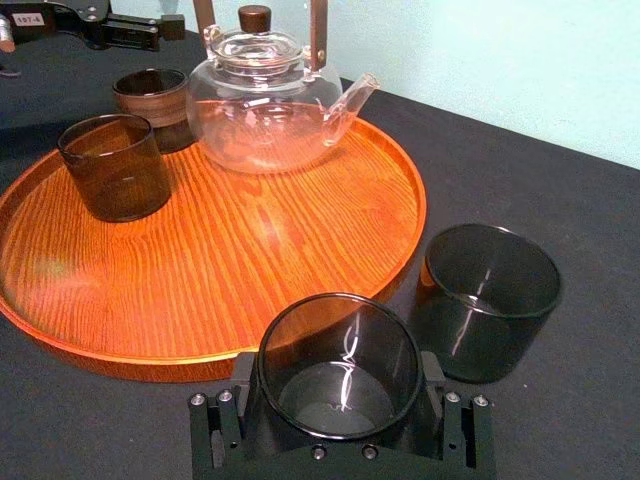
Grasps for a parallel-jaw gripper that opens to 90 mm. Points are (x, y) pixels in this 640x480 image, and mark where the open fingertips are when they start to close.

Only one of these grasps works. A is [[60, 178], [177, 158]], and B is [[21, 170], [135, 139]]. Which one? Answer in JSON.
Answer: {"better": "A", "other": "slips"}

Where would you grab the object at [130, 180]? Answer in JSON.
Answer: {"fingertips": [[59, 184], [174, 151]]}

